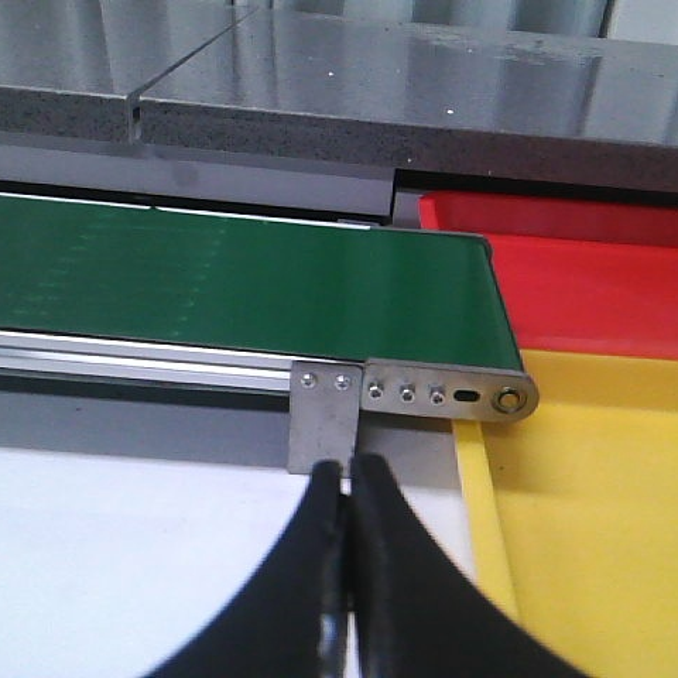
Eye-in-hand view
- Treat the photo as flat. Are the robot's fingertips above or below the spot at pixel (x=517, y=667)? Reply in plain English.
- In the photo, the robot's fingertips are above the spot at pixel (x=517, y=667).
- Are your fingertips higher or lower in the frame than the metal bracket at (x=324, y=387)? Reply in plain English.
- The fingertips are lower in the frame.
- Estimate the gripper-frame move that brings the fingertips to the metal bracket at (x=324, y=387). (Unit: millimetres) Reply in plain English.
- Move the gripper 13 millimeters left, 71 millimeters down and 194 millimeters forward.
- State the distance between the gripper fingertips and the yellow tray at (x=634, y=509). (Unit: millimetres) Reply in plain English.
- 273 millimeters away.
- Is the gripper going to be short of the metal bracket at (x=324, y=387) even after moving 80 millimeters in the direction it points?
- Yes
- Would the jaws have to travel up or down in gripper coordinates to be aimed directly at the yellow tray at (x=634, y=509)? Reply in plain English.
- For pointing at the yellow tray at (x=634, y=509), the required vertical shift in the gripper's own frame is down.
